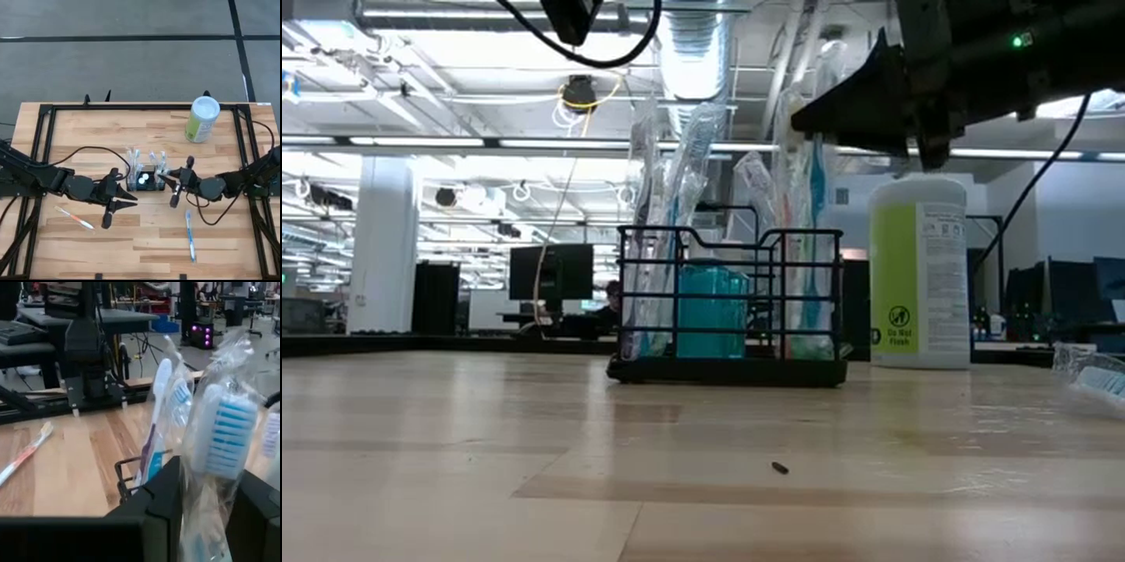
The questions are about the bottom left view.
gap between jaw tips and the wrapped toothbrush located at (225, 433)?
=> Around 0.037 m, I'd say.
